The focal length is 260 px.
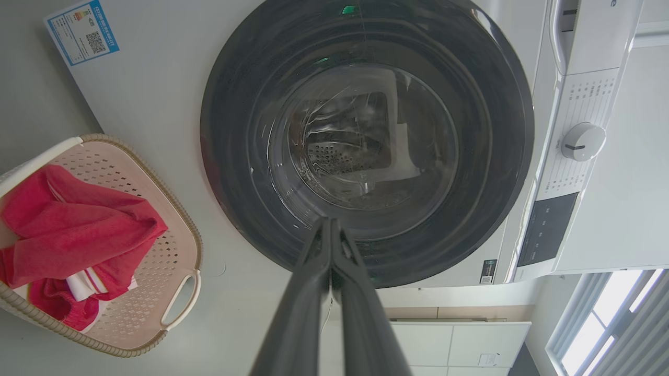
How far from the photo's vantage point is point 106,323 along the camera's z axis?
0.387 m

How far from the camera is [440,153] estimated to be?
375 millimetres

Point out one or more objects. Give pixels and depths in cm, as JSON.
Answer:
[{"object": "door", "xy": [365, 141], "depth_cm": 41.6}]

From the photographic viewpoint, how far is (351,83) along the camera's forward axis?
360 mm

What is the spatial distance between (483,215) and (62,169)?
577 mm

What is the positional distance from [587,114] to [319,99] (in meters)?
0.366

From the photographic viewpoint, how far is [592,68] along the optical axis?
29.8 cm

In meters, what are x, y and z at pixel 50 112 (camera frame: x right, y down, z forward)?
(-0.428, -0.135, 0.364)

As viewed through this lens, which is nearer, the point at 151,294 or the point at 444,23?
the point at 444,23

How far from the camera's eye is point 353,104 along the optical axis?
38.3 centimetres

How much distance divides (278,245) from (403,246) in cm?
21.7

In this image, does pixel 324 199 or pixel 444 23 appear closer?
pixel 444 23

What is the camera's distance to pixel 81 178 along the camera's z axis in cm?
32.7

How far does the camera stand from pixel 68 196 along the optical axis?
328mm

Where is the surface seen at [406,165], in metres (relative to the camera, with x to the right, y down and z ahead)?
(0.118, -0.058, 0.414)

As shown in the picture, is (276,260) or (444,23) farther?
(276,260)

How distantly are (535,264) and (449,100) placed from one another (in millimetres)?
364

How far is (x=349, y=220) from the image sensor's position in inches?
18.97
